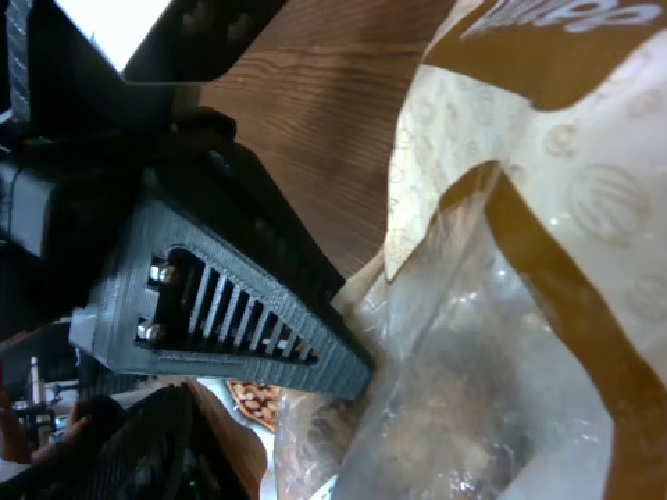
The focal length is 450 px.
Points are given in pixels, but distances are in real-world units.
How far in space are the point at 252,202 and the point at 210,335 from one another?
1.53 inches

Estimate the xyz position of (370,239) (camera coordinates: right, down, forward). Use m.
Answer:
(0.022, -0.006, 0.263)

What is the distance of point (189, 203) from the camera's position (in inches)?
4.43

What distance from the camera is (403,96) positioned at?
245 millimetres

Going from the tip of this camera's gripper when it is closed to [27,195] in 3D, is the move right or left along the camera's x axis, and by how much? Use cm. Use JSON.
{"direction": "left", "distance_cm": 6.9}

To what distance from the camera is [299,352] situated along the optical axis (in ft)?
0.406

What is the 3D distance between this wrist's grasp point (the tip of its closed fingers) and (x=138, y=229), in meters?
0.071

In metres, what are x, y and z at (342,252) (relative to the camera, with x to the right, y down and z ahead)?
(0.006, 0.001, 0.287)

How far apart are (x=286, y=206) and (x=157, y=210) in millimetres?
38

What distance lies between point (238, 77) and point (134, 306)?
0.361 m

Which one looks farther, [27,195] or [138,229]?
[138,229]

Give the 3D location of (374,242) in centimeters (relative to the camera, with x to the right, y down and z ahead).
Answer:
(2.4, -0.4, 26.0)

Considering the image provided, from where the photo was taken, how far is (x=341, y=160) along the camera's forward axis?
29.2 centimetres

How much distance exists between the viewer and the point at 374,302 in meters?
0.118

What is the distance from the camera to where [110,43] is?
0.296ft

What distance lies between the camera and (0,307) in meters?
0.110

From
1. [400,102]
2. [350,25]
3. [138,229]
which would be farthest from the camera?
[350,25]

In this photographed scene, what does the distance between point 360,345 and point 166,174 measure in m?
0.064

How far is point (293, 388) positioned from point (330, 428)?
15 mm

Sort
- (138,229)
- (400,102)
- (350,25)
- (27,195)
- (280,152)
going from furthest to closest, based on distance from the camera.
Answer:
(280,152), (350,25), (400,102), (138,229), (27,195)

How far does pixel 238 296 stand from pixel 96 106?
0.189 ft

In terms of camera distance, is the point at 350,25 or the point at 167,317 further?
the point at 350,25

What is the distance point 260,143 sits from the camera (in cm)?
39.1

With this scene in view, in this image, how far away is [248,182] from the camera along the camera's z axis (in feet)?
0.425

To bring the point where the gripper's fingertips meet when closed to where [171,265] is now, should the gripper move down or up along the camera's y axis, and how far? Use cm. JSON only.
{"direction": "up", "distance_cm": 3.0}

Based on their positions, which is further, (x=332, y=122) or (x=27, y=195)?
(x=332, y=122)

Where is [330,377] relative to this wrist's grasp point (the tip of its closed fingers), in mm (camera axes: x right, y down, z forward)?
(-8, -1, 23)
